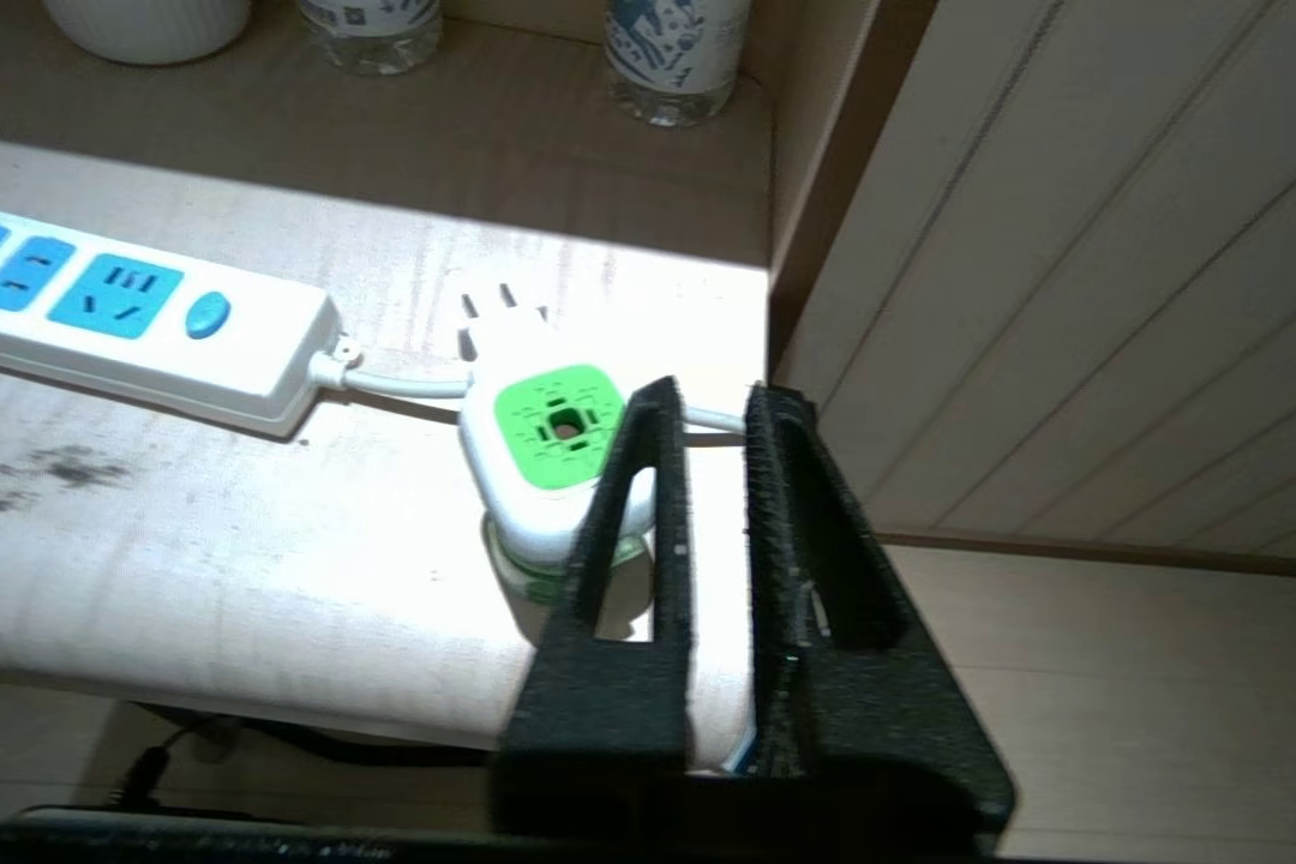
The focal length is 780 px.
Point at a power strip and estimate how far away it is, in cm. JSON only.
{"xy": [125, 319], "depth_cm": 27.3}
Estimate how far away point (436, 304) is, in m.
0.330
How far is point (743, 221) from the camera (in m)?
0.376
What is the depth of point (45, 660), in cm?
25.2
